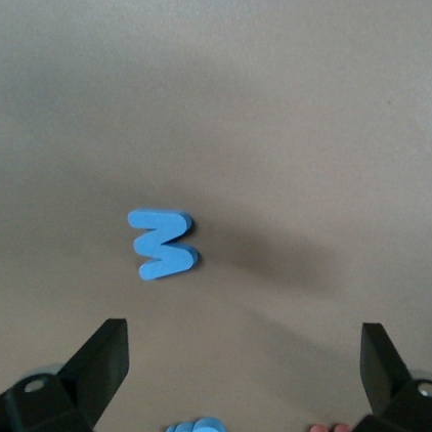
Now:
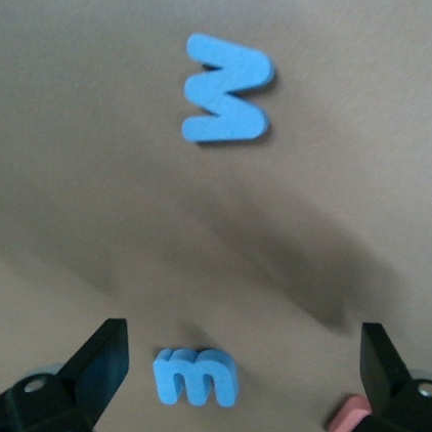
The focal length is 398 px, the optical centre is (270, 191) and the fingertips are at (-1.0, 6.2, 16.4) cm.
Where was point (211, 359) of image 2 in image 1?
[204, 426]
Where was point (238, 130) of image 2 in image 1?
[176, 266]
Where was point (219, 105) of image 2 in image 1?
[160, 253]
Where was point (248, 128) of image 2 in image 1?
[183, 263]
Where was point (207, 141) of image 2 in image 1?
[159, 277]
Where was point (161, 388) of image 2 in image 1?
out of view
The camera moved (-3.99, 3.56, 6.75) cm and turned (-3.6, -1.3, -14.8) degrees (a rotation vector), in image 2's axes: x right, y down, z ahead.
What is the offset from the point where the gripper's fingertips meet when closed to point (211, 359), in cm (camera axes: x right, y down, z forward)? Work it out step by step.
In image 1: (204, 426)
Lens distortion: small
With the camera's turn undone = (204, 426) rotated by (3.6, 1.3, 14.8) degrees = (163, 370)
Parallax in x = 163 - 211 = -48 px
Pixels from centre = 163 - 270 = -107 px
Depth = (focal length · move right - pixels from centre · move ahead) / parallax = (398 · (-3.99) - (-107) · 6.75) / (-48) = (-1588.02 - (-722.25)) / (-48) = -865.77 / (-48) = 18.0 cm
Right of the camera = (x - centre x) · depth / focal length = (211 - 270) · 18.0 / 398 = -2.7 cm
Down from the camera = (y - centre y) · depth / focal length = (359 - 191) · 18.0 / 398 = 7.6 cm
From the fingertips = (right, down, depth) - fingertips = (-2.7, 7.6, 18.0) - (-1.0, 6.2, 16.4) = (-1.7, 1.4, 1.6) cm
If I closed now, would that point be between the fingertips? no
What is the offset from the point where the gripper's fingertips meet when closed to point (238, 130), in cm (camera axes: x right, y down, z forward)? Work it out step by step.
In image 1: (176, 266)
Lens distortion: small
With the camera's turn undone = (176, 266) rotated by (3.6, 1.3, 14.8) degrees = (173, 215)
Parallax in y = 215 - 130 = 85 px
Pixels from centre = 215 - 191 = 24 px
Depth = (focal length · move down - pixels from centre · move ahead) / parallax = (398 · 3.56 - 24 · 6.75) / 85 = (1416.88 - 162) / 85 = 1254.88 / 85 = 14.8 cm
Right of the camera = (x - centre x) · depth / focal length = (238 - 270) · 14.8 / 398 = -1.2 cm
Down from the camera = (y - centre y) · depth / focal length = (130 - 191) · 14.8 / 398 = -2.3 cm
From the fingertips = (right, down, depth) - fingertips = (-1.2, -2.3, 14.8) - (-1.0, 6.2, 16.4) = (-0.2, -8.5, -1.6) cm
If I closed now, would that point be between the fingertips? no
